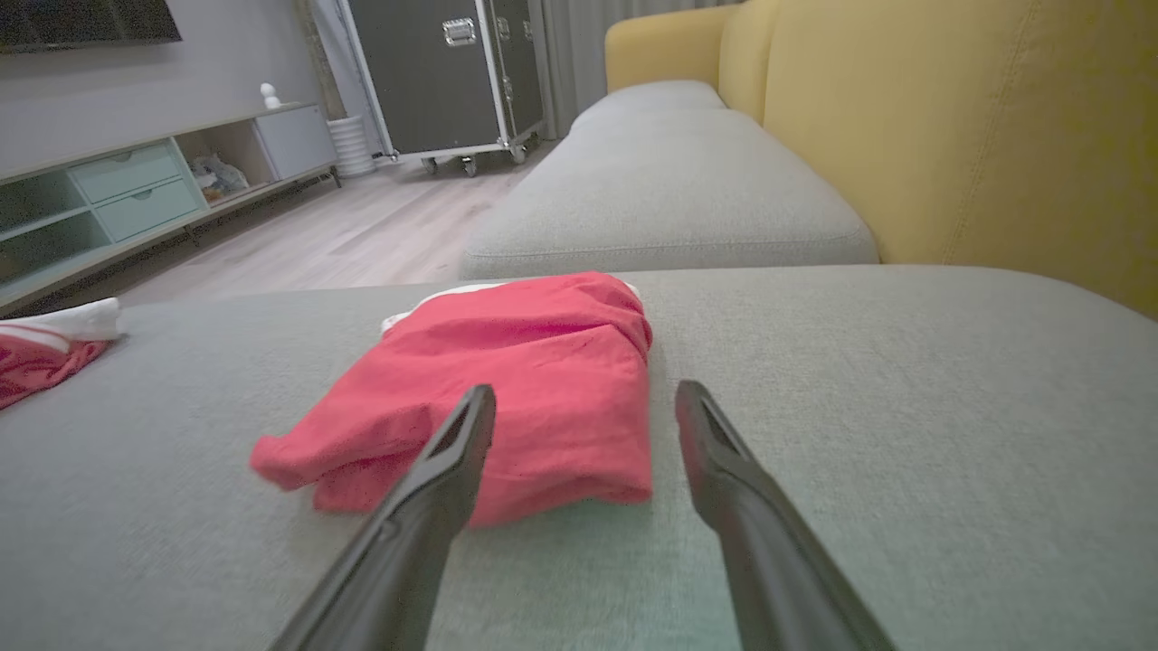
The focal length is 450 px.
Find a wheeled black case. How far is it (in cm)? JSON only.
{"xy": [444, 51], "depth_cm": 225.8}
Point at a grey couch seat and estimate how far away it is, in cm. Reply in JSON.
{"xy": [934, 391], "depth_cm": 22.9}
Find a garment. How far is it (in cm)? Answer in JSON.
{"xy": [545, 337], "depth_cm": 22.0}
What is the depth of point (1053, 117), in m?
0.38
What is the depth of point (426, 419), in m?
0.17
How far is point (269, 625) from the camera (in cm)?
16.8
